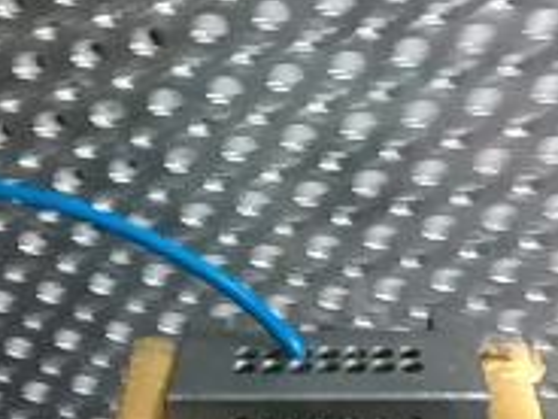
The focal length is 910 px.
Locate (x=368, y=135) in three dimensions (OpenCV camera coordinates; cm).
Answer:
(2.9, -2.4, 29.4)

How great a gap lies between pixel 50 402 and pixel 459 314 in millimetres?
159

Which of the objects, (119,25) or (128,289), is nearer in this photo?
(119,25)

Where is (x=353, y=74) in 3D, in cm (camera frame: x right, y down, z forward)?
(2.3, -4.2, 28.7)

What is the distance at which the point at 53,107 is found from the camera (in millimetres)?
305

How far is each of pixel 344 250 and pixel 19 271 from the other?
0.119 meters

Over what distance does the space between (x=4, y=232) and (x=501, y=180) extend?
0.173 meters

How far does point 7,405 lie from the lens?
0.355m

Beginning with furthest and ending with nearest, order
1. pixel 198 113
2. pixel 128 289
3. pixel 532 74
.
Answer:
pixel 128 289, pixel 198 113, pixel 532 74

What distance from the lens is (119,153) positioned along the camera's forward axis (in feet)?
1.011

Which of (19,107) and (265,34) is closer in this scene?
(265,34)

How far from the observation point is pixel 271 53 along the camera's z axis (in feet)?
0.945

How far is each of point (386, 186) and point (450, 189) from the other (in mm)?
21

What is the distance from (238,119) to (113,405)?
12.6cm

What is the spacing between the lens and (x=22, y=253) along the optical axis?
0.328 metres

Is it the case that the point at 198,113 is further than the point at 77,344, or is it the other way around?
the point at 77,344

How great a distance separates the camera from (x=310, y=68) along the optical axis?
288mm

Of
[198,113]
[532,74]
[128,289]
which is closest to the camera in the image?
[532,74]

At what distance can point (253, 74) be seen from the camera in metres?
0.292

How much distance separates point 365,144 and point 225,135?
0.046 metres

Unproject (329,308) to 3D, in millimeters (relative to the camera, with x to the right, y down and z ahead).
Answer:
(18, 35, 321)

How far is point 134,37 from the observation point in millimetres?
293

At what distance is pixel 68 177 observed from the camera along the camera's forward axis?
1.044 ft
